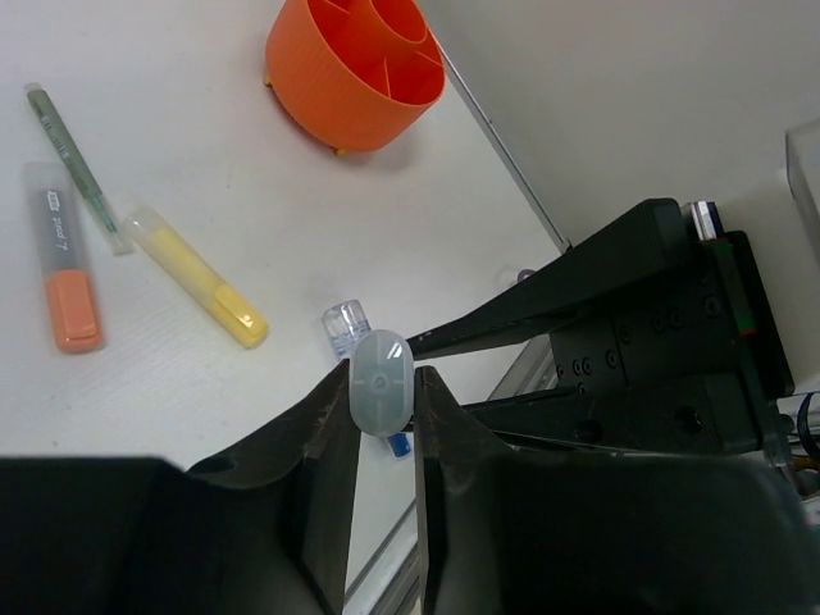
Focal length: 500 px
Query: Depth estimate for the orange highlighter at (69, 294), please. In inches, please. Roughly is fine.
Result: Depth: 11in.
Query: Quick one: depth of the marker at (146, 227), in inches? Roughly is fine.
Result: 13in or so.
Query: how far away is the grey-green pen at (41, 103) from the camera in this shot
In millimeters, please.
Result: It's roughly 313mm from the lens.
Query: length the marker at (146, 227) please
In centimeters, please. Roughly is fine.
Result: Around 12cm long.
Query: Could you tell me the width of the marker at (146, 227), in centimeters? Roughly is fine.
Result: I'd estimate 2cm.
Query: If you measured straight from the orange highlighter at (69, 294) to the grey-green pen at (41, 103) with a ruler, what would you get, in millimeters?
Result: Around 132mm.
